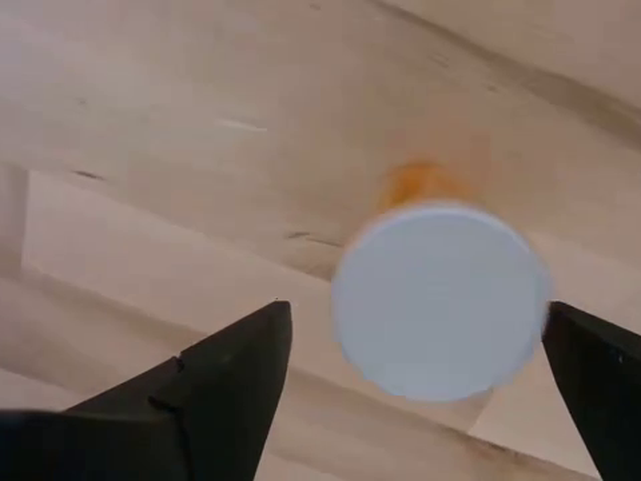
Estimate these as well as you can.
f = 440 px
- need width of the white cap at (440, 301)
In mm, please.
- 44 mm
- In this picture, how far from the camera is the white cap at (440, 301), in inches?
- About 3.4 in.
